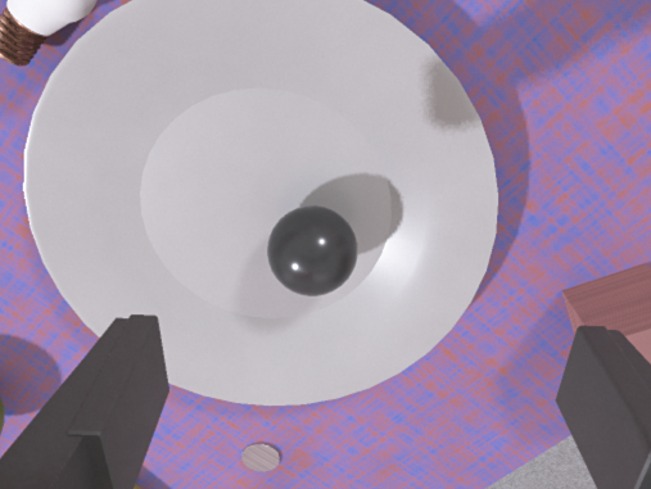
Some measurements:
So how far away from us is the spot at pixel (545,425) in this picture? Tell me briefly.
Roughly 13in.
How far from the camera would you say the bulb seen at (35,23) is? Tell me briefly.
8in.
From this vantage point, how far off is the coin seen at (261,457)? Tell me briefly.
Somewhere near 13in.
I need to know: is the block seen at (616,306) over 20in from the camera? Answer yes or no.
no
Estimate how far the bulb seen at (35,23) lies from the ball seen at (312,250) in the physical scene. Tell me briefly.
About 5in apart.
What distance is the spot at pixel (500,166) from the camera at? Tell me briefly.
It's about 10in away.
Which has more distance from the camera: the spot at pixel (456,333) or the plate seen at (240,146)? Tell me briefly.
The spot at pixel (456,333), it's more distant.
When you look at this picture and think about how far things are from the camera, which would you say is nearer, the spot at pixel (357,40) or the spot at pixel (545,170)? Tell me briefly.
That's the spot at pixel (357,40).
